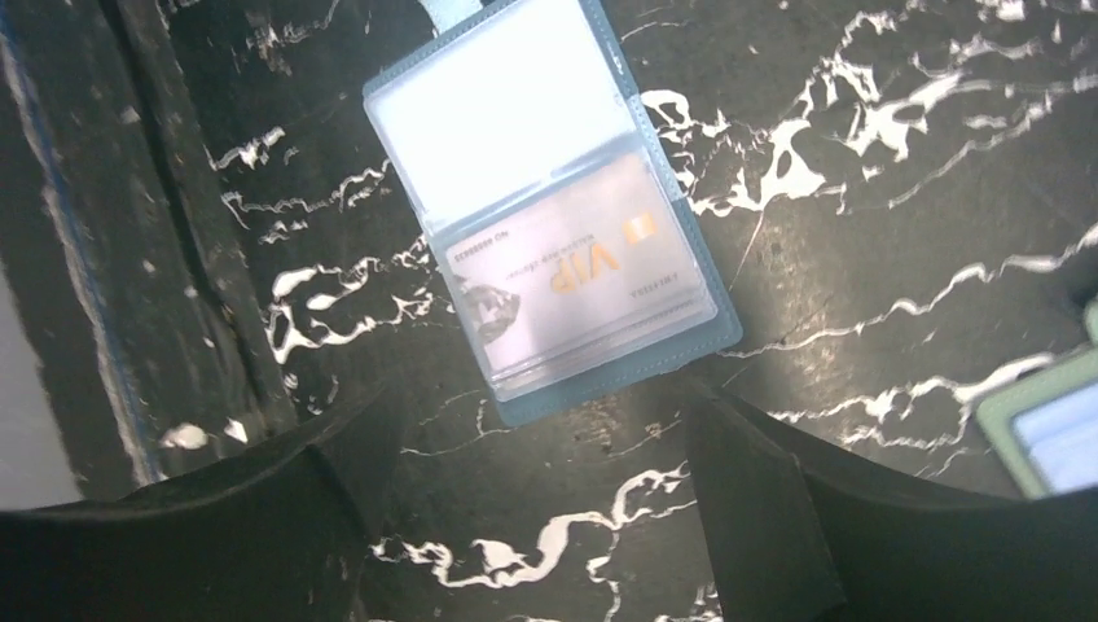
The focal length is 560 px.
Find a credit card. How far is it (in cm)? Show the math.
Position in the image: (578, 272)
Edges: (473, 326), (678, 226)
Apparent size = sqrt((678 - 473)**2 + (326 - 226)**2) = 228 px
True size ~ 8.8 cm
Distance = focal length * true size / apparent size = 560 * 8.8 / 228 = 21.6 cm
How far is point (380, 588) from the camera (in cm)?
26.5
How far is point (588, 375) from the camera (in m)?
0.221
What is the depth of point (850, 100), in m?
0.196
